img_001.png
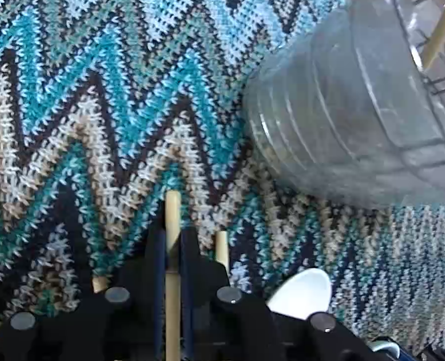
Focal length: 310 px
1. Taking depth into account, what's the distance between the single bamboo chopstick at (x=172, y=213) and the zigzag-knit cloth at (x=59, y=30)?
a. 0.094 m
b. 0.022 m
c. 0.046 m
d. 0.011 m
a. 0.094 m
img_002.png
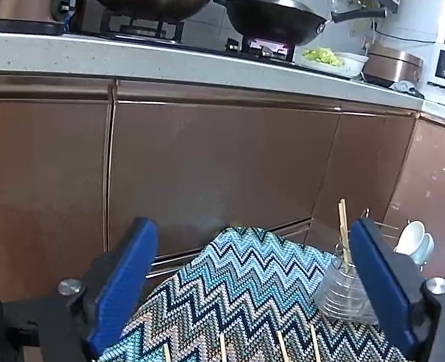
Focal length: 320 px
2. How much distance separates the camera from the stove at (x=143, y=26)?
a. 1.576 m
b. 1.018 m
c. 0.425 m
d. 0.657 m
d. 0.657 m
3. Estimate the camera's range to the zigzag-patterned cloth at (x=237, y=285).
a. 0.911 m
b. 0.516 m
b. 0.516 m
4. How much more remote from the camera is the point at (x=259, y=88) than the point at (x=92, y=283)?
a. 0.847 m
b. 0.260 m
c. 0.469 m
c. 0.469 m
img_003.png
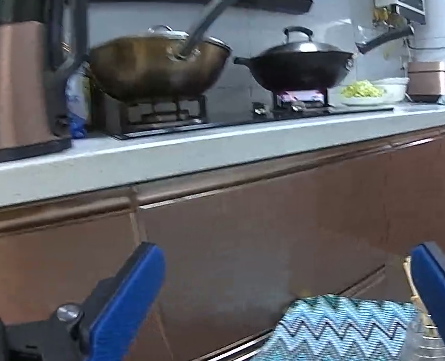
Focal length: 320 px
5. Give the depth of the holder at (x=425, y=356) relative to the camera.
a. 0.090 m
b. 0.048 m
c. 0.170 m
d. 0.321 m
d. 0.321 m
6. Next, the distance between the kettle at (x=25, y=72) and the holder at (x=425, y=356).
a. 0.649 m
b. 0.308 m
a. 0.649 m
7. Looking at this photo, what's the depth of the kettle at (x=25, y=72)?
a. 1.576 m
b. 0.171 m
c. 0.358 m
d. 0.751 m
c. 0.358 m
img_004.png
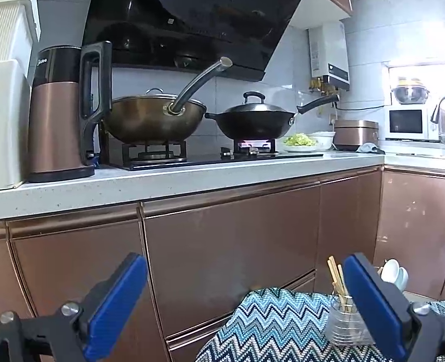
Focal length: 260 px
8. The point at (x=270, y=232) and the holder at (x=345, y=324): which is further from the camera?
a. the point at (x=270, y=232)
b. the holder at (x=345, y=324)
a. the point at (x=270, y=232)
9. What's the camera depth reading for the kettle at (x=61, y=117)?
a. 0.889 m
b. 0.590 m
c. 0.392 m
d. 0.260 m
c. 0.392 m
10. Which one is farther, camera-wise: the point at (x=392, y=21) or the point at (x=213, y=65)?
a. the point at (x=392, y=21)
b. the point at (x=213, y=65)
a. the point at (x=392, y=21)
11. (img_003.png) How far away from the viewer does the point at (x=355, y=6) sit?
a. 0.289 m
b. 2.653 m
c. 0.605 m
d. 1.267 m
d. 1.267 m
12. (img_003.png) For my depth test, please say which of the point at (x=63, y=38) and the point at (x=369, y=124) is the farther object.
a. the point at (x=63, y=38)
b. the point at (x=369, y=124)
b. the point at (x=369, y=124)
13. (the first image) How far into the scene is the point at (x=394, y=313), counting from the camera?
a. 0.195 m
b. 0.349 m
a. 0.195 m
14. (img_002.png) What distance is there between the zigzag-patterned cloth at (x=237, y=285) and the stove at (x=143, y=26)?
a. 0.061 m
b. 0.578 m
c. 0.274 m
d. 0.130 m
b. 0.578 m
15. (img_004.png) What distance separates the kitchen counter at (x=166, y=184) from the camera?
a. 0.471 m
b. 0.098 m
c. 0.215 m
a. 0.471 m
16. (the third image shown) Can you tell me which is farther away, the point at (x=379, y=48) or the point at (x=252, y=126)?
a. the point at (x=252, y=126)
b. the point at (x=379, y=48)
b. the point at (x=379, y=48)
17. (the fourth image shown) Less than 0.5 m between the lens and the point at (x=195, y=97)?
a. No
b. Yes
a. No
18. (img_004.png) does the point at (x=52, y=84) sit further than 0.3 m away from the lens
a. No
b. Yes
b. Yes
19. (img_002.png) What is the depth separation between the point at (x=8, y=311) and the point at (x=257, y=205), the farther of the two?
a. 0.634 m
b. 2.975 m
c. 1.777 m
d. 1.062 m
a. 0.634 m
